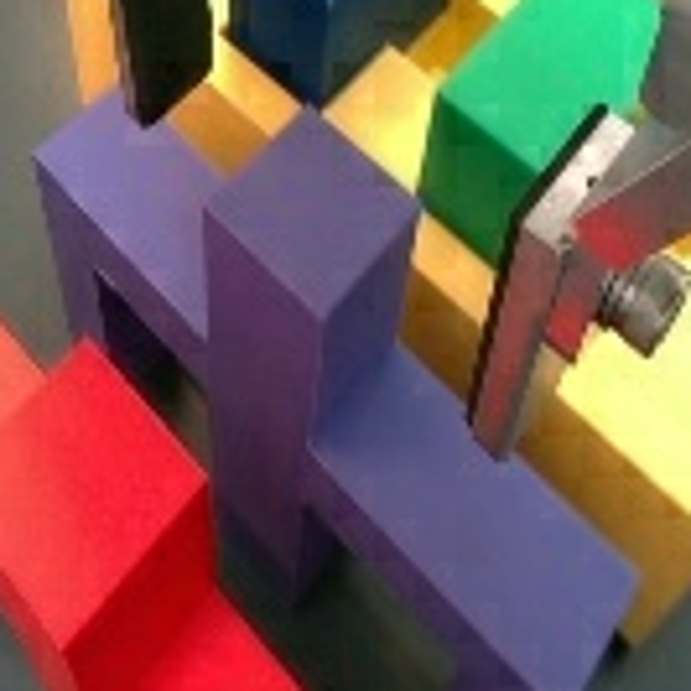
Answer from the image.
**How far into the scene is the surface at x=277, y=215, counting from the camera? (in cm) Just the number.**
15

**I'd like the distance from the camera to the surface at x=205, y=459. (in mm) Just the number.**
241

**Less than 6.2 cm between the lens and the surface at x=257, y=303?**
no

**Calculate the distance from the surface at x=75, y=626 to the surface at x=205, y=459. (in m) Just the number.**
0.13

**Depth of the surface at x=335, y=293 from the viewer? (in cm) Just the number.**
15

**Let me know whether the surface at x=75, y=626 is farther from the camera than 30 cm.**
no

